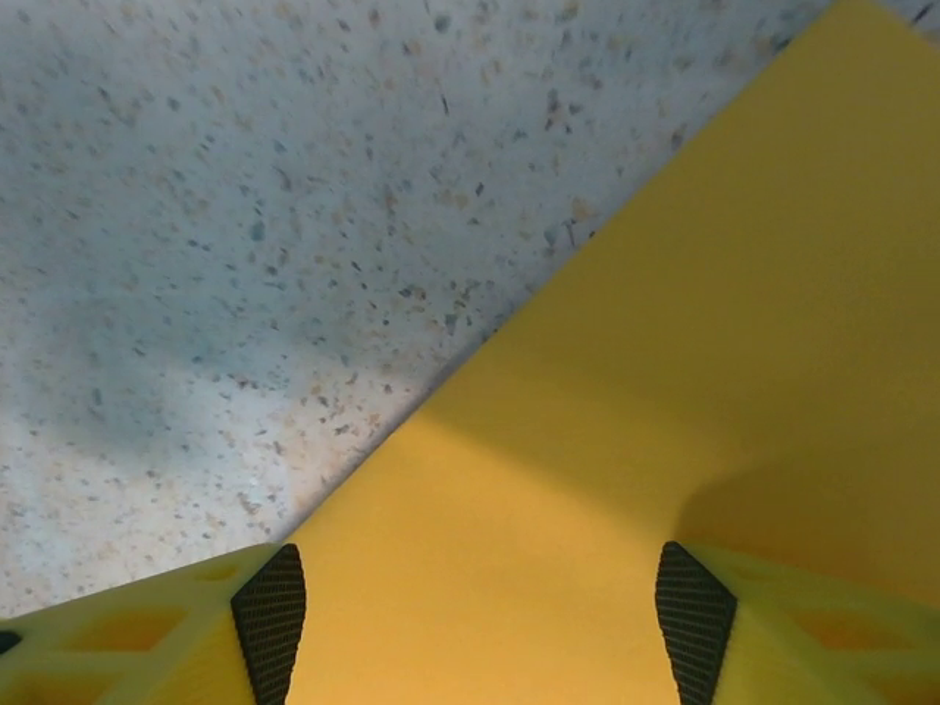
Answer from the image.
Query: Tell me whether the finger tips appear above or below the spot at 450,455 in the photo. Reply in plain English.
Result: The finger tips appear below the spot at 450,455 in the photo.
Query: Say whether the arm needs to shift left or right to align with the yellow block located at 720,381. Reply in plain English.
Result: Right, that's it.
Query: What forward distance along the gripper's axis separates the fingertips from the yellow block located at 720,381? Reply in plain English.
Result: 0.018 metres or so.
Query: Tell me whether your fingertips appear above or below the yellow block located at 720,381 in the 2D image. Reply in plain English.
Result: The fingertips appear below the yellow block located at 720,381 in the 2D image.
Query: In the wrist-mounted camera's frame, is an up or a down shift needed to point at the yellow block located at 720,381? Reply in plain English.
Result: I'd say up.
